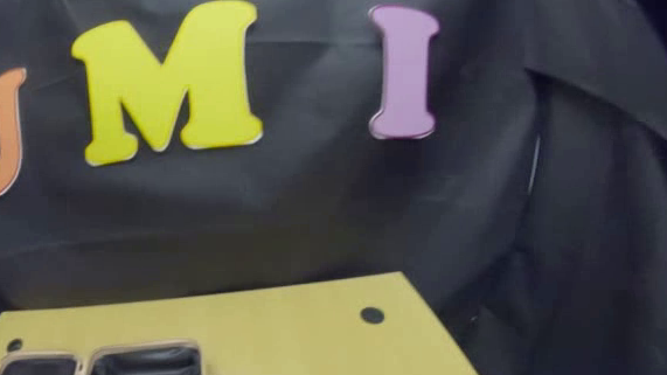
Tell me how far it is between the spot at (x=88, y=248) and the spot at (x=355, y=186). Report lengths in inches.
23.3 inches

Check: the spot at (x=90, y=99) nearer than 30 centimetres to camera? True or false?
false

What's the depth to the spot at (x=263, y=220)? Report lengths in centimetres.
73.3 centimetres

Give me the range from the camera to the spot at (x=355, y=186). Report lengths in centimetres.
76.0 centimetres

